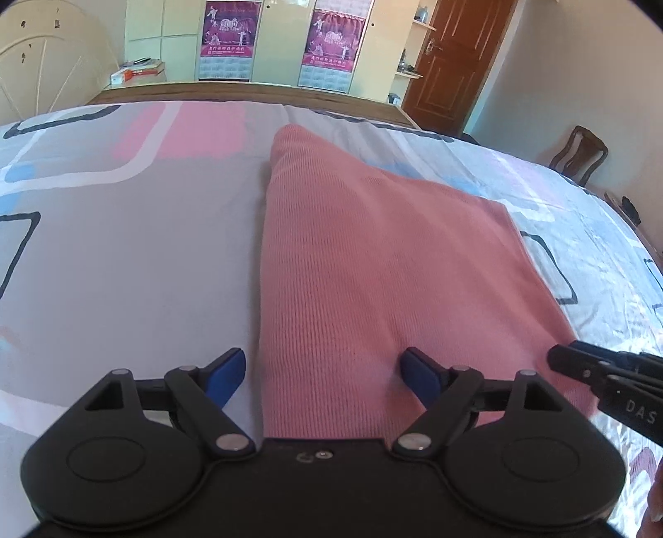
In this image, the depth of the wooden footboard at x=249, y=89 is roughly one thousand four hundred fifty-eight millimetres.
The z-distance from the camera to pixel x=113, y=337 is one hundred forty-four millimetres.
The wooden footboard at x=249, y=89 and the bed at x=124, y=257 sit about one thousand six hundred seventy-six millimetres from each other.
Measured from the camera, the bed at x=124, y=257 is one hundred eighty-one millimetres away.
